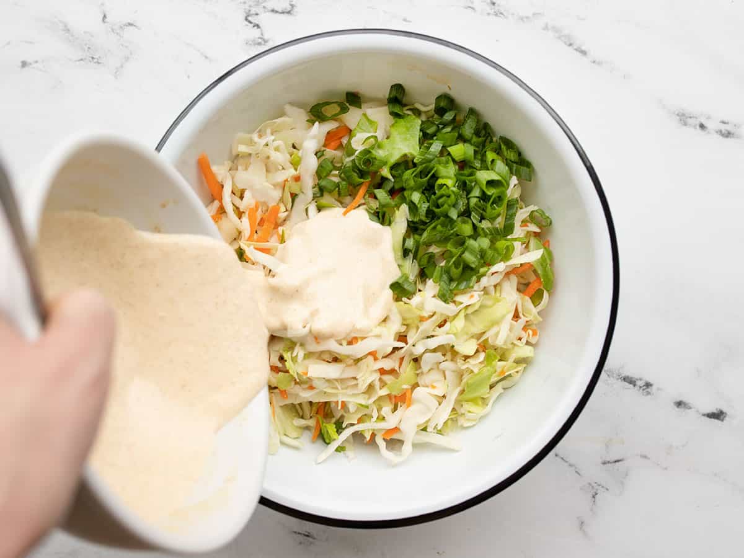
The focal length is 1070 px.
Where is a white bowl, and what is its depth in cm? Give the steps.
Pixel: (563, 316)
Edges: (366, 30), (496, 491)
Apparent size = √((496 − 366)² + (491 − 30)²) = 479 px
Real size ≈ 26.4 cm
Depth = focal length × real size ÷ apparent size = 1070 × 26.4 ÷ 479 = 59.0 cm
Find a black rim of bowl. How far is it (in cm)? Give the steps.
Pixel: (613, 308)
Edges: (401, 33), (494, 494)
Apparent size = √((494 − 401)² + (494 − 33)²) = 470 px
Real size ≈ 25.2 cm
Depth = focal length × real size ÷ apparent size = 1070 × 25.2 ÷ 470 = 57.4 cm
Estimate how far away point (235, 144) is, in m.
0.613
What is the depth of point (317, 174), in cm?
62.3
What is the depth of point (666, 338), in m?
0.663
